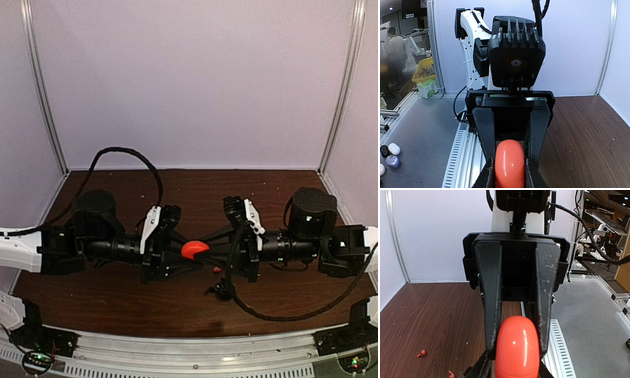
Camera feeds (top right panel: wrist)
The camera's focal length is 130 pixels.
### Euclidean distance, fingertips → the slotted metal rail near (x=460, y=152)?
approximately 38.0cm

